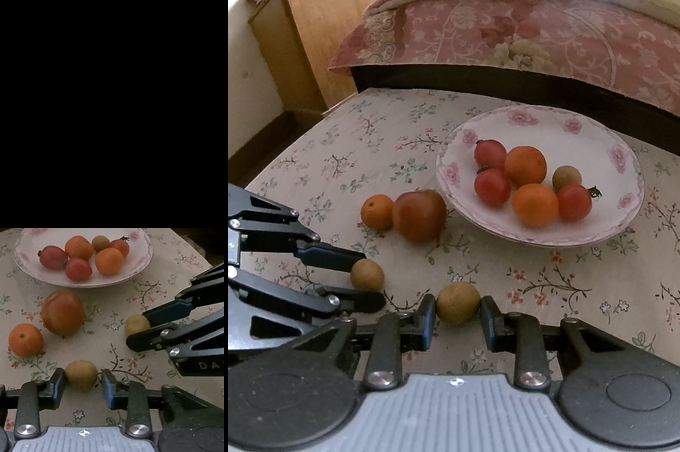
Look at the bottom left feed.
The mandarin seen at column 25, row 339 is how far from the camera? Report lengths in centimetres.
16
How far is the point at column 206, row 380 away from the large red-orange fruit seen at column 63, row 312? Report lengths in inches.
6
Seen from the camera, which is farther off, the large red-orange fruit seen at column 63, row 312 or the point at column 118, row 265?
point at column 118, row 265
